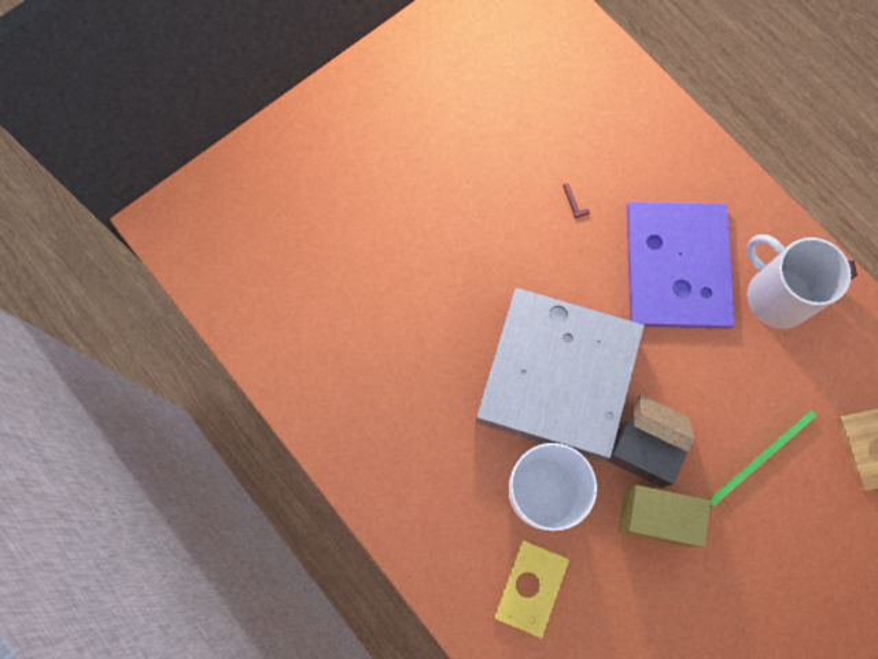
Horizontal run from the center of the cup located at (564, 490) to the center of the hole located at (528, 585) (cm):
11.1
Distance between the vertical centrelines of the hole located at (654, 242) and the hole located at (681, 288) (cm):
7.1
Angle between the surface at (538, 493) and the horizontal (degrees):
0
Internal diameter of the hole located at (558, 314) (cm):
2.4
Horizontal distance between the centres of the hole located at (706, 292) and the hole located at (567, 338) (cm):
19.6
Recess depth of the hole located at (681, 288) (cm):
1.0
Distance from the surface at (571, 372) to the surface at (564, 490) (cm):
14.5
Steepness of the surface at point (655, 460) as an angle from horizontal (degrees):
0
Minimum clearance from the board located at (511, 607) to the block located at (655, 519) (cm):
6.9
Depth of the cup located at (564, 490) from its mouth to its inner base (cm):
10.0
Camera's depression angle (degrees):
75
